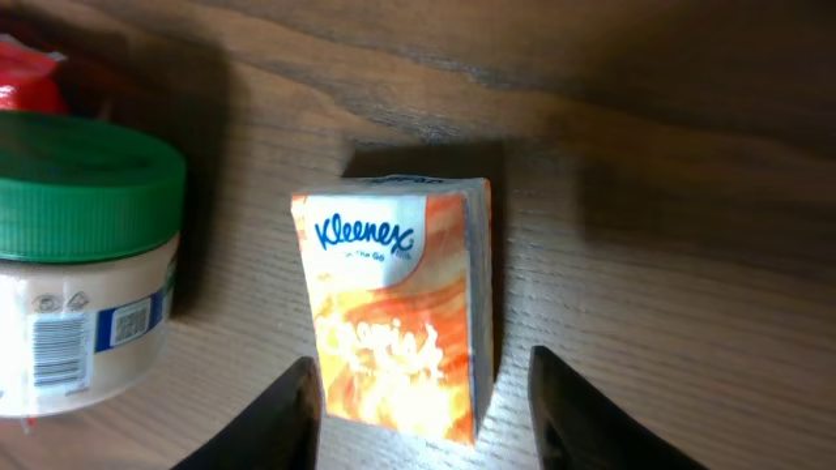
hmm, the barcode seen at (132, 317)... left of my hand or right?
left
sideways move needed to align with the orange packet seen at (393, 230)? (in centimetres)
left by 0.5 cm
How far forward along the approach axis does the barcode seen at (132, 317) sit relative to the gripper's fingertips? (in centimetres)
4.2 cm
